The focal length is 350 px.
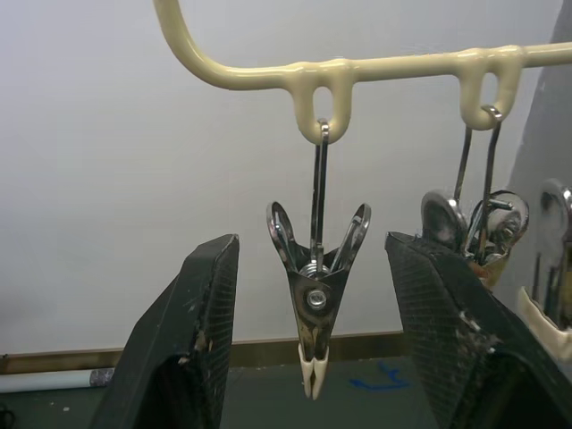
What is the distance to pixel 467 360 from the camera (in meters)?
0.062

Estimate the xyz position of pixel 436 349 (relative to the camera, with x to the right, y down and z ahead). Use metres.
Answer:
(0.032, 0.028, 0.072)

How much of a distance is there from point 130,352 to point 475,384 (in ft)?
0.202

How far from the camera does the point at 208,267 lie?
79mm

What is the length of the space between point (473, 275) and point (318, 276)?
0.045m

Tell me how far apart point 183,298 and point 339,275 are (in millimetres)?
50

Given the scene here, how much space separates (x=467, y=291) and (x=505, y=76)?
110mm

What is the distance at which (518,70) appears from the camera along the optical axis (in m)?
0.134

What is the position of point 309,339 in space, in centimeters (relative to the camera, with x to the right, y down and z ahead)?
(1.0, 4.5, 12.3)

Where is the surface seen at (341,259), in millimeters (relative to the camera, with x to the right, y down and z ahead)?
(18, 15, 106)

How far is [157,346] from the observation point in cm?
6.1

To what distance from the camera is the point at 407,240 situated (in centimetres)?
9.4

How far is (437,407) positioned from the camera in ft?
0.236

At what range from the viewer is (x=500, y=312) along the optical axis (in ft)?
0.208

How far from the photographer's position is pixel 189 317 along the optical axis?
0.065 m

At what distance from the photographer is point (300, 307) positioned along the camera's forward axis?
11.6 centimetres
